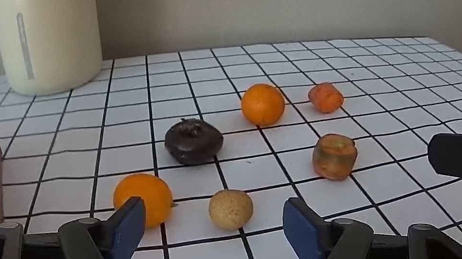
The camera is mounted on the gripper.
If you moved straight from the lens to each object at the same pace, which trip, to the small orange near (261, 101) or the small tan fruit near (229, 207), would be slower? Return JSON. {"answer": "the small orange"}
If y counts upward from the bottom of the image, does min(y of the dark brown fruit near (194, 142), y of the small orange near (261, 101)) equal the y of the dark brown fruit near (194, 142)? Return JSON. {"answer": "yes"}
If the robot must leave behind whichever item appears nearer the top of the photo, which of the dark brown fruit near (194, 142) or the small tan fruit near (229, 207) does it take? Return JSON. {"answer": "the small tan fruit"}
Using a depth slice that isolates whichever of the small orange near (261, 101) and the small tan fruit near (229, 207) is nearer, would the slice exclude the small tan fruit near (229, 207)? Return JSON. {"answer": "no"}
